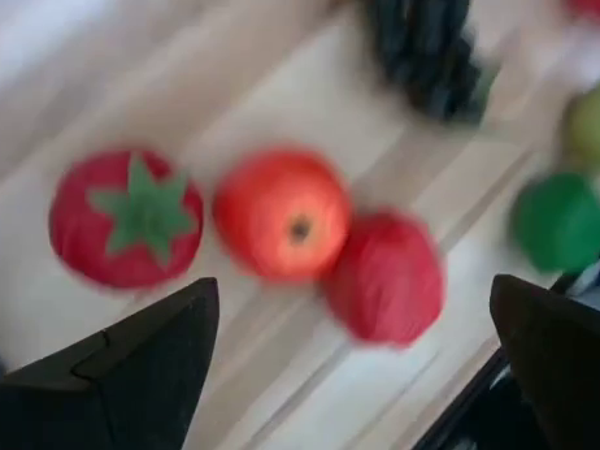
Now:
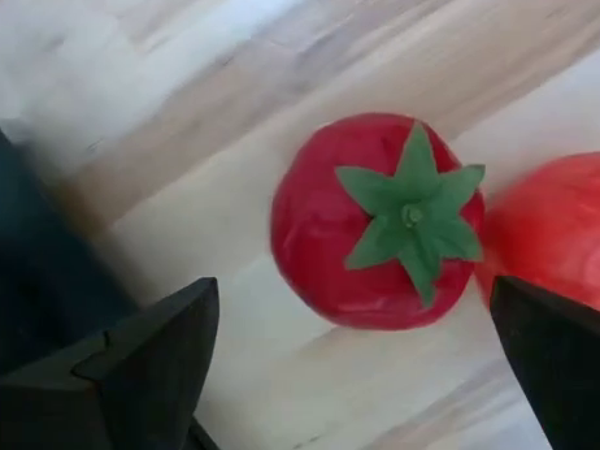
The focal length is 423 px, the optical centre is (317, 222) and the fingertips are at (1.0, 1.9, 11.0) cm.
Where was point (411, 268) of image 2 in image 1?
[151, 246]
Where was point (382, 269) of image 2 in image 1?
[132, 250]
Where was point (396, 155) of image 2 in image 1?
[126, 179]
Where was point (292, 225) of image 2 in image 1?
[66, 232]
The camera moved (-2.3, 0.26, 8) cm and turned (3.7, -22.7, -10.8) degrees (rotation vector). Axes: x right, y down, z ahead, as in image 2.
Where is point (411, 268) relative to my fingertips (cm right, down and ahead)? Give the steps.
Match in image 1: (151, 246)
Lens distortion: small
Without the rotation = (151, 246) rotated by (-3.7, 22.7, 10.8) degrees = (321, 257)
Shift in x = 321 − 411 = -90 px
Pixels from centre = 321 − 317 = 4 px
Depth = (focal length × move right − pixels from centre × move ahead) ÷ shift = (423 × (-2.3) − 4 × 8) ÷ (-90) = (-972.9 − 32) ÷ (-90) = -1004.9 ÷ (-90) = 11.2 cm
Right of the camera = (x − centre x) × depth ÷ focal length = (411 − 317) × 11.2 ÷ 423 = 2.5 cm
Down from the camera = (y − centre y) × depth ÷ focal length = (268 − 222) × 11.2 ÷ 423 = 1.2 cm
From the fingertips = (right, down, depth) − fingertips = (2.5, 1.2, 11.2) − (1.0, 1.9, 11.0) = (1.5, -0.7, 0.2) cm
If I closed now, would that point be between the fingertips? yes
